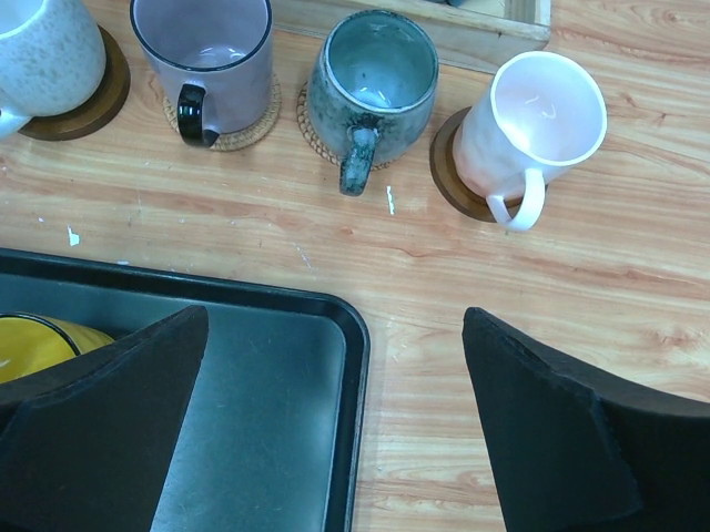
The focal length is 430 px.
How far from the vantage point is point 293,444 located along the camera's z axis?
0.318 meters

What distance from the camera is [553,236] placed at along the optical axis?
38.6cm

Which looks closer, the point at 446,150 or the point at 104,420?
the point at 104,420

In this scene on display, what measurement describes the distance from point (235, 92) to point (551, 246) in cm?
29.2

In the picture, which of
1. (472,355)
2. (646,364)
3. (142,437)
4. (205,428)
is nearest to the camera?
(142,437)

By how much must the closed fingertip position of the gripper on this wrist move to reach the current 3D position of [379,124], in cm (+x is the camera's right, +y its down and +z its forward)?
(2.6, -11.3, 14.2)

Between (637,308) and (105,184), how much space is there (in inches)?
18.29

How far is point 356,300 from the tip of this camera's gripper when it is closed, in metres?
0.200

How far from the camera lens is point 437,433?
0.335 m

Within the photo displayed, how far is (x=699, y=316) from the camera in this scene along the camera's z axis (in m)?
0.390

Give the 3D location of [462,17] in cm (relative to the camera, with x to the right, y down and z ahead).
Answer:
(9.2, -20.5, 35.6)

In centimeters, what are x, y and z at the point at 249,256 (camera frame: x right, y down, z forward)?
(-8.2, -0.5, 34.4)

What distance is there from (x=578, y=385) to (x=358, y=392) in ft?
0.801

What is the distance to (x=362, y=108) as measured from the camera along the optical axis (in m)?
0.281

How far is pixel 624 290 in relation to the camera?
0.385m

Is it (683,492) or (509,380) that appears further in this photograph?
(509,380)

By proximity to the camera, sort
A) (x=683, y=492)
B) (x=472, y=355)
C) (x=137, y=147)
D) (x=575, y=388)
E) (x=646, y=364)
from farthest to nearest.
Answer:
(x=646, y=364), (x=137, y=147), (x=472, y=355), (x=575, y=388), (x=683, y=492)

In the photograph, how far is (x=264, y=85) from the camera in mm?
322

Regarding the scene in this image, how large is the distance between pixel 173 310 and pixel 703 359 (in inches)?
17.94

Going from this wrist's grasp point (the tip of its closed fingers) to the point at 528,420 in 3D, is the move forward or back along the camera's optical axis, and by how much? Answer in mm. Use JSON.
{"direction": "back", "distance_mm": 52}

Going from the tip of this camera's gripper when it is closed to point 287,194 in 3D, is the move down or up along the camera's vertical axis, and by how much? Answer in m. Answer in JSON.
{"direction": "up", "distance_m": 0.077}

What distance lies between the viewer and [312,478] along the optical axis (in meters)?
0.315

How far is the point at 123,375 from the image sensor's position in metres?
0.096

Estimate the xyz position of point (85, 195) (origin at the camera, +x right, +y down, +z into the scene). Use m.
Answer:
(-0.208, -0.053, 0.335)

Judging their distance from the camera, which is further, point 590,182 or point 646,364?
point 590,182

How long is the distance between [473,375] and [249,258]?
9.47 inches

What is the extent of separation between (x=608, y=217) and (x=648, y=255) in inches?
1.98
